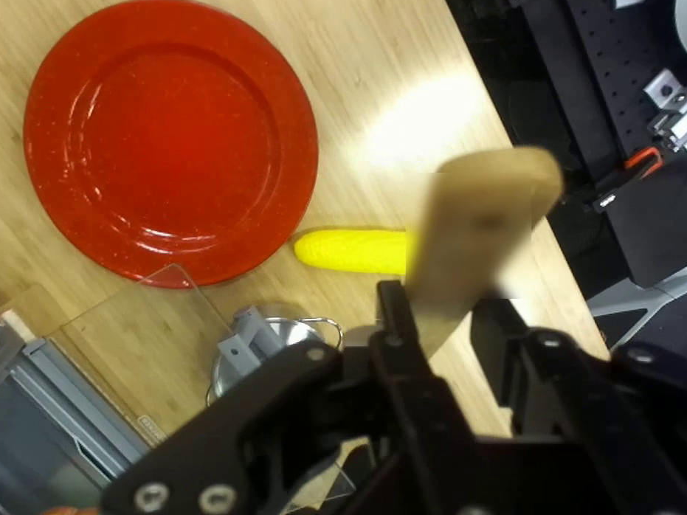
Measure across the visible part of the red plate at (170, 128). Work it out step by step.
Physical size ≈ 25.6 cm
Edge pixels: (23, 128), (317, 152)
Size in pixels = √((317 - 23)² + (152 - 128)²) = 295 px
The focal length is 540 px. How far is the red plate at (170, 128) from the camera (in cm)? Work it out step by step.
Depth = focal length · physical size / size in pixels = 540 · 25.6 / 295 = 46.9 cm
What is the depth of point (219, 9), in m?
0.465
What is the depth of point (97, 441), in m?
0.501
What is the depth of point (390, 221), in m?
0.565
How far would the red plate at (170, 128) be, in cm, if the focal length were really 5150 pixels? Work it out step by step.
Depth = focal length · physical size / size in pixels = 5150 · 25.6 / 295 = 446.9 cm
